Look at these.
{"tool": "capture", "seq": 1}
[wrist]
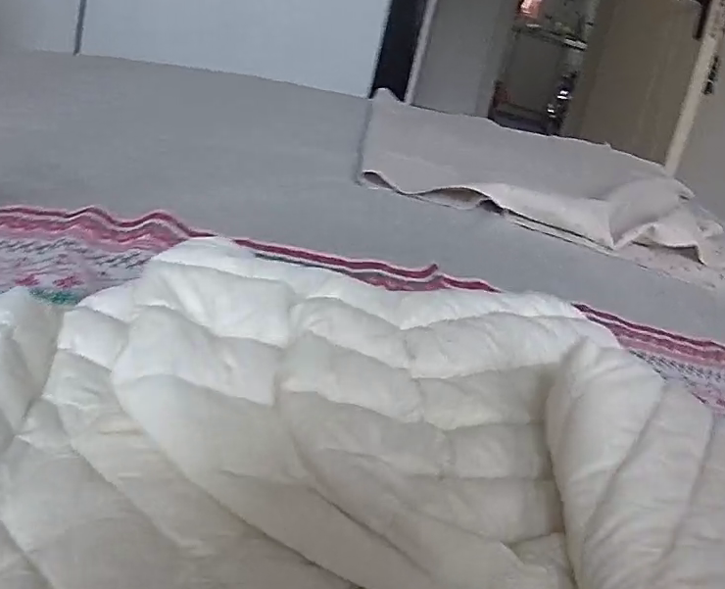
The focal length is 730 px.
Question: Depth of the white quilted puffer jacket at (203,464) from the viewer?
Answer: 25.9 cm

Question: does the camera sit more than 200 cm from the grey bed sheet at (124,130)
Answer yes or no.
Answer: No

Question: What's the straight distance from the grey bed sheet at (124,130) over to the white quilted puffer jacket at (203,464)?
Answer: 64.3 cm

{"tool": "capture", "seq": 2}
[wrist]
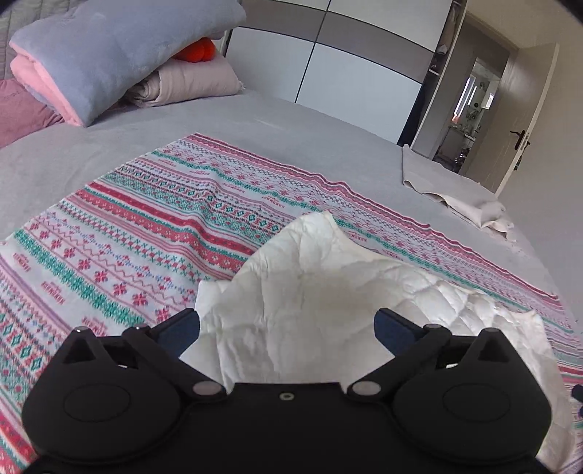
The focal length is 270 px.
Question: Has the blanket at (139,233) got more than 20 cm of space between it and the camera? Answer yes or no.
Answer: Yes

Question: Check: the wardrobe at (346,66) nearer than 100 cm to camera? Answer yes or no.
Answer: No

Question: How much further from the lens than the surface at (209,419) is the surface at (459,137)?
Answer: 357.5 cm

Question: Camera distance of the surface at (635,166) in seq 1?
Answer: 132.2 cm

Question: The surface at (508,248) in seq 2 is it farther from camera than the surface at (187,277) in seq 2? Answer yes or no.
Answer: Yes

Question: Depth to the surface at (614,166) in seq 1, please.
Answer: 127.4 cm

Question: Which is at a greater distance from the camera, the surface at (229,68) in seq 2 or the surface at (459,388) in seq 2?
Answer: The surface at (229,68) in seq 2

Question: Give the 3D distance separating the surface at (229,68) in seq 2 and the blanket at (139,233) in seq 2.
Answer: 103.8 cm

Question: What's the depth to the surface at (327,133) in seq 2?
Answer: 92.9 cm

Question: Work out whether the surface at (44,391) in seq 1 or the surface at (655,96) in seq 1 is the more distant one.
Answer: The surface at (655,96) in seq 1

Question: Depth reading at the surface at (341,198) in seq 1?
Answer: 71.5 cm

